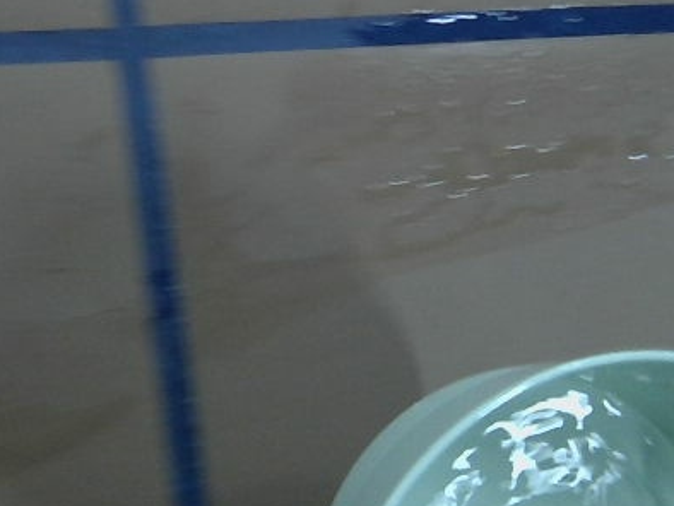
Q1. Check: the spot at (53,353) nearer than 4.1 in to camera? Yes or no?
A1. No

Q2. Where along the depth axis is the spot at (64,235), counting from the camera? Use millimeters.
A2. 228 mm

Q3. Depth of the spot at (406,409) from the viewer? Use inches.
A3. 10.0 in

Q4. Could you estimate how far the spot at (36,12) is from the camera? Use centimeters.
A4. 22.6 cm

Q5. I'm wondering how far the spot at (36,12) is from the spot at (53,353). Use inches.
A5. 4.0 in

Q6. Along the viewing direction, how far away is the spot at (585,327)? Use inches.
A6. 10.7 in

